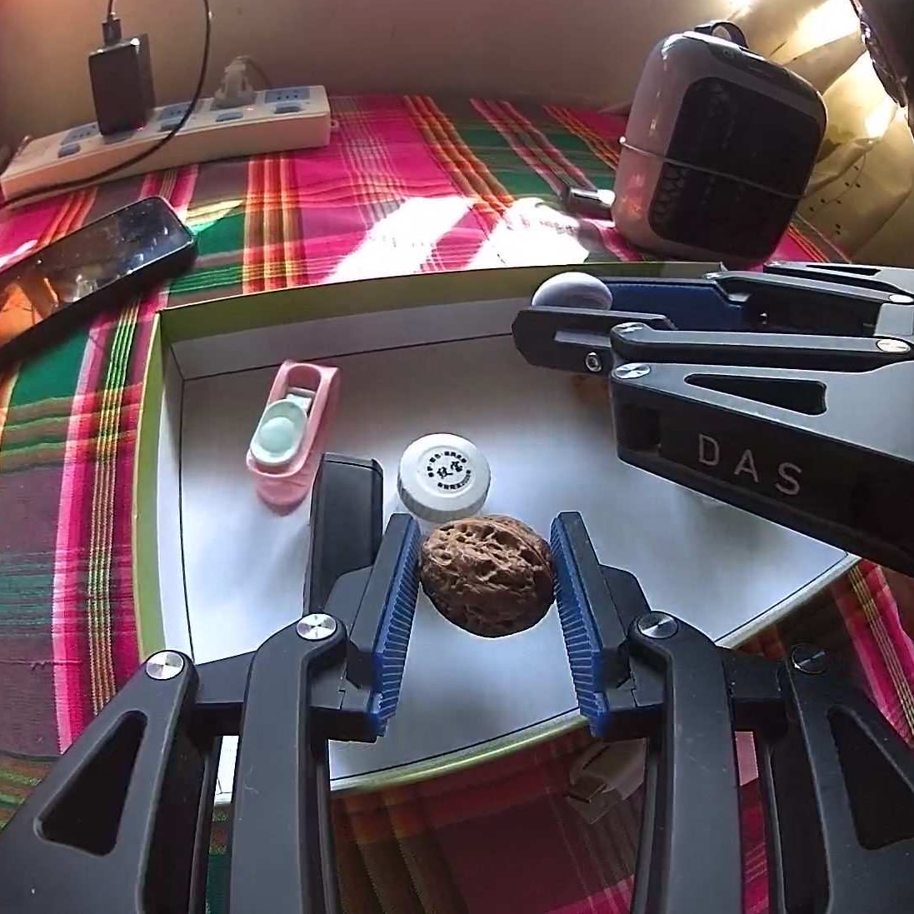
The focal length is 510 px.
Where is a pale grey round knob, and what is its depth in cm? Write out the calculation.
Position in the image: (573, 292)
Edges: (538, 288), (610, 291)
Size in pixels = sqrt((610 - 538)**2 + (291 - 288)**2) = 72 px
Actual size ~ 2.3 cm
Depth = focal length * actual size / size in pixels = 510 * 2.3 / 72 = 16.3 cm
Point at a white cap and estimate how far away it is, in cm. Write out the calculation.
Position in the image: (444, 475)
Edges: (397, 491), (488, 464)
Size in pixels = sqrt((488 - 397)**2 + (491 - 464)**2) = 95 px
Actual size ~ 2.8 cm
Depth = focal length * actual size / size in pixels = 510 * 2.8 / 95 = 15.0 cm
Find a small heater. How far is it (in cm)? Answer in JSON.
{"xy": [717, 165], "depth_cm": 23.3}
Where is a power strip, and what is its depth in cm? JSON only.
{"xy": [245, 132], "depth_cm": 28.1}
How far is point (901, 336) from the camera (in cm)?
8.0
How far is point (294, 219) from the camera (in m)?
0.243
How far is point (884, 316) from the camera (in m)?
0.092
